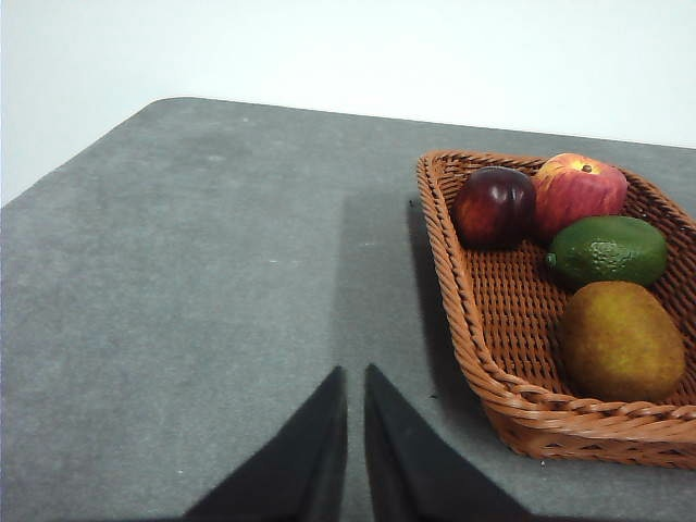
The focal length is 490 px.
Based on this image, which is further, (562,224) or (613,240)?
(562,224)

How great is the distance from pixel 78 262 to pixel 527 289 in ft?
1.05

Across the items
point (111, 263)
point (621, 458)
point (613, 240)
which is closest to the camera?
point (621, 458)

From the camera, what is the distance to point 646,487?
237 mm

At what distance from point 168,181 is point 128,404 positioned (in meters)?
0.28

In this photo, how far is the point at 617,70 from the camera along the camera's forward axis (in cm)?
67.2

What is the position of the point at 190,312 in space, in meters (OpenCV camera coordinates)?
(-0.105, 0.033, 0.315)

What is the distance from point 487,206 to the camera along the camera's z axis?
366 mm

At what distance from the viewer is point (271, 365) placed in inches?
11.12

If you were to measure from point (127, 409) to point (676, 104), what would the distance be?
78.1 centimetres

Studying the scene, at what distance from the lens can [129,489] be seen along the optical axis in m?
0.21

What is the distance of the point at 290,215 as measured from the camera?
1.436ft

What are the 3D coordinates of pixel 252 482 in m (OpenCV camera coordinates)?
(-0.016, 0.033, 0.075)

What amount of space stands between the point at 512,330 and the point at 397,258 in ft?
0.37

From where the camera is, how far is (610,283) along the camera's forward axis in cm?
28.1

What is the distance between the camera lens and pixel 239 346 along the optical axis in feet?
0.96

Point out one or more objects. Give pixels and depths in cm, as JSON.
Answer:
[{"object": "wicker basket", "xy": [495, 369], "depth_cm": 21.1}, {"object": "green fruit", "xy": [607, 250], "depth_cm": 32.5}]

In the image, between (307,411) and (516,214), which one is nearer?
(307,411)
